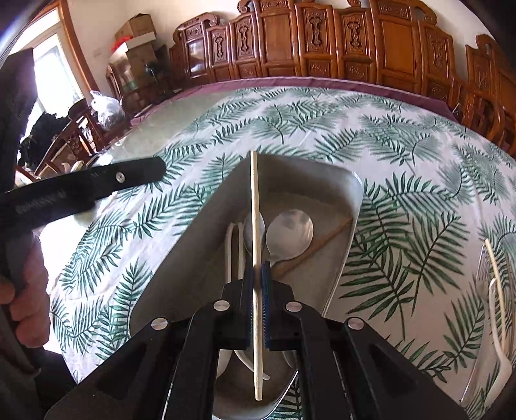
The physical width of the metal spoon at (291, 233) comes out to 4.6 cm.
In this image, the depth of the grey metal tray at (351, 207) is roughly 17.7 cm.
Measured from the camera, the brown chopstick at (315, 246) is 17.8 cm away.
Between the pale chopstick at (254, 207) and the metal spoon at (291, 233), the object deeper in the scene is the metal spoon.
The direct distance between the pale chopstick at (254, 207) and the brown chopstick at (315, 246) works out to 7.2 cm.
